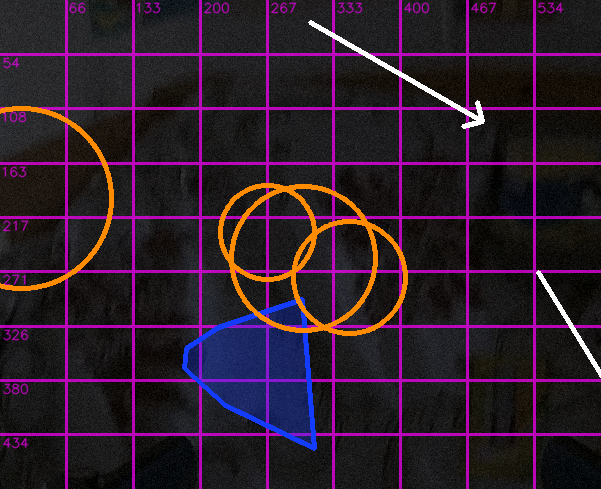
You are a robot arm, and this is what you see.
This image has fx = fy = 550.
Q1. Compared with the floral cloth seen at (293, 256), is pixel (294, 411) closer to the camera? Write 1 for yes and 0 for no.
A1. 1

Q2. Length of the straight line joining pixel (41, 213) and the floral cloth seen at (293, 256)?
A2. 26.8 centimeters.

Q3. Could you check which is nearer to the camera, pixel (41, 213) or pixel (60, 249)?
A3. Pixel (60, 249).

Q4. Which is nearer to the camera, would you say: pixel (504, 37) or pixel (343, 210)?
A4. Pixel (343, 210).

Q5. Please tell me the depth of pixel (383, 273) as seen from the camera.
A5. 41.9 centimeters.

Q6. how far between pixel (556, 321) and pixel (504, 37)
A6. 41.1 centimeters.

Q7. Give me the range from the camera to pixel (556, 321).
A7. 40.0 centimeters.

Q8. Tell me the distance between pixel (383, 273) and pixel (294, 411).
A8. 13.6 centimeters.

